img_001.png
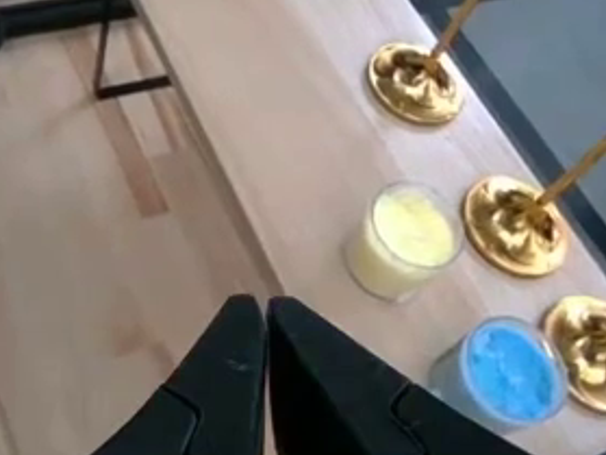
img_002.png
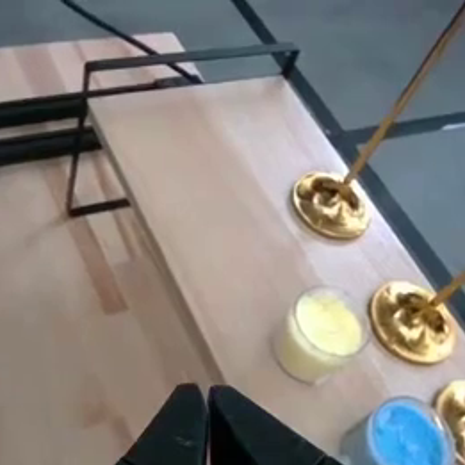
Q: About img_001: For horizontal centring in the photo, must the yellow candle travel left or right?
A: left
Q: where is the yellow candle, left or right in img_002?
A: right
